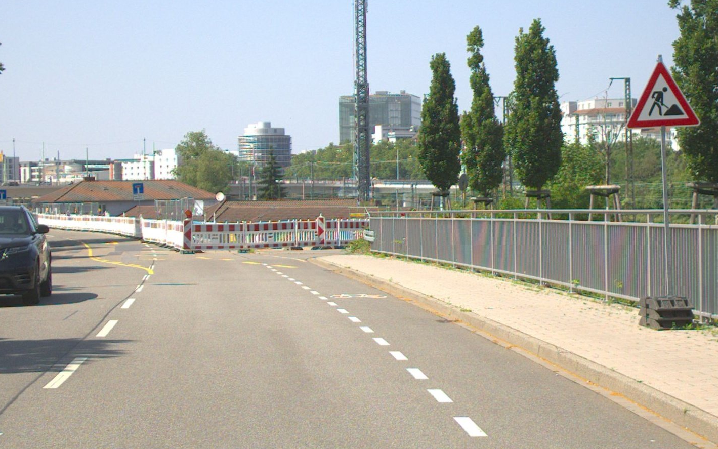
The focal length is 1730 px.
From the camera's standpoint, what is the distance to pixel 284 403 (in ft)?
44.3

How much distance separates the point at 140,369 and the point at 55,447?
530cm

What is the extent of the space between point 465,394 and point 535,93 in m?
25.9

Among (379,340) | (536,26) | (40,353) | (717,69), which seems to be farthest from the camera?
(536,26)

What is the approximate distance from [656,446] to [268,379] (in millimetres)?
5068

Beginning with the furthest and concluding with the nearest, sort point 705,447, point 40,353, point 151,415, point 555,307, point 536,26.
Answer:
point 536,26
point 555,307
point 40,353
point 151,415
point 705,447

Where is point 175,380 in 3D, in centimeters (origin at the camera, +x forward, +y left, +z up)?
(1536, 162, -137)

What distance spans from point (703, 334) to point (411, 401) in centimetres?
553

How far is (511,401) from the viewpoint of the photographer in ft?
45.4

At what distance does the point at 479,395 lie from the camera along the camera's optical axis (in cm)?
1411

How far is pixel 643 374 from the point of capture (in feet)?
48.2

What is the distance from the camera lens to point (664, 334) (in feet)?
61.4

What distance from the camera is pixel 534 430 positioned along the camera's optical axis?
1197cm

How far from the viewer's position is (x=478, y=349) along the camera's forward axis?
1884 centimetres

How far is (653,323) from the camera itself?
19.8 m

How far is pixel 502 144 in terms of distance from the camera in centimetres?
4597

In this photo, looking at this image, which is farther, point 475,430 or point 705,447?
point 475,430

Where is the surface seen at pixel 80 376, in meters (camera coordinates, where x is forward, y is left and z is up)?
(15.70, 2.52, -1.36)

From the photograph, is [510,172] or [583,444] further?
[510,172]

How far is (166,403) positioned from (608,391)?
12.3 ft

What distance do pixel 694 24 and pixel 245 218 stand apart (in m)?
37.6

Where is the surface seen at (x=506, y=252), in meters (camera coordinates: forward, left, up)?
(34.31, -2.93, -0.55)

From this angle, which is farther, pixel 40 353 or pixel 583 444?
pixel 40 353
